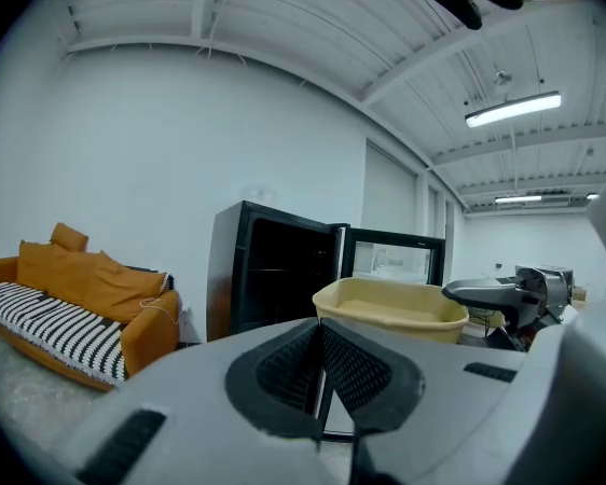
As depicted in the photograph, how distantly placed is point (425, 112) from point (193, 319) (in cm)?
340.7

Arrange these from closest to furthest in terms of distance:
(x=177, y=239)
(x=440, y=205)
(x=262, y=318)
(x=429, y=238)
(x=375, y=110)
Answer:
1. (x=429, y=238)
2. (x=262, y=318)
3. (x=177, y=239)
4. (x=375, y=110)
5. (x=440, y=205)

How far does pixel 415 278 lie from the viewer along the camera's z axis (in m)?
0.512

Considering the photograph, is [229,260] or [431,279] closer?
[229,260]

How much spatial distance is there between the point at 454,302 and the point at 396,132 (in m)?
2.668

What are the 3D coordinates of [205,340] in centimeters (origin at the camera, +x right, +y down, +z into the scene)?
(-76.7, 75.2, 106.9)

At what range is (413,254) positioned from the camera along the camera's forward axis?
51.4 cm

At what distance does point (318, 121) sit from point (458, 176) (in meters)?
3.515

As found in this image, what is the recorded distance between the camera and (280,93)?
126.5 centimetres

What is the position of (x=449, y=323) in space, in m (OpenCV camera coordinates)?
(0.111, 0.064, 0.090)

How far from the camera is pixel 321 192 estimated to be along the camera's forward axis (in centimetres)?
145.6

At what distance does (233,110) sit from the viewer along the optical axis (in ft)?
3.630

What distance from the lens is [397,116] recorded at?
172.4 centimetres

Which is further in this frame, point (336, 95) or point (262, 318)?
point (336, 95)

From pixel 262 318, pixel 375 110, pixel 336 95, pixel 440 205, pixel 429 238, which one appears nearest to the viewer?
pixel 429 238

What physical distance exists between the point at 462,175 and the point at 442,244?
393.0cm

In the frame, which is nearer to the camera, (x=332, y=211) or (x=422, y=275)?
(x=422, y=275)

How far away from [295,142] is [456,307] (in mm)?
1581

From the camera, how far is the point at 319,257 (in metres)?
0.598

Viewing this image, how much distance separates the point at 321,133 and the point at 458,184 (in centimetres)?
398.1

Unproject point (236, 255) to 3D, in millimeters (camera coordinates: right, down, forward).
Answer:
(-148, 30, 353)

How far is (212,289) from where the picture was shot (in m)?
0.503

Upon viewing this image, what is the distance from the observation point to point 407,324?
0.099 meters
